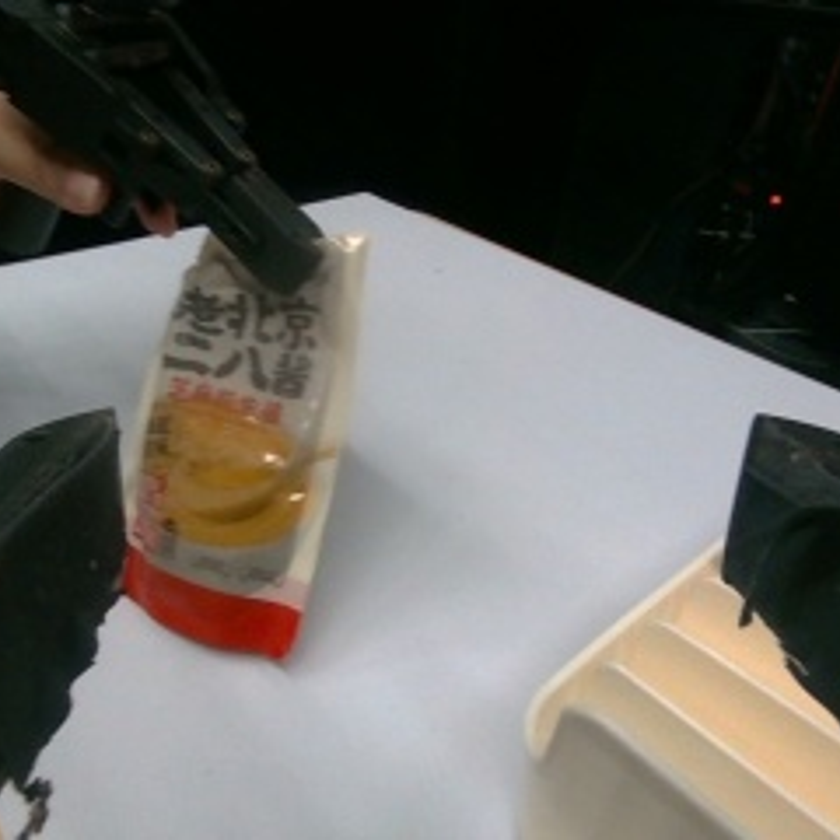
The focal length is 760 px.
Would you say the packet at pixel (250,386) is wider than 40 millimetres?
Yes.
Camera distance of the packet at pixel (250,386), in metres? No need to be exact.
The packet at pixel (250,386) sits about 0.28 metres away.
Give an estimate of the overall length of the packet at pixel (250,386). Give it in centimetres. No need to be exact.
Probably 13 centimetres.
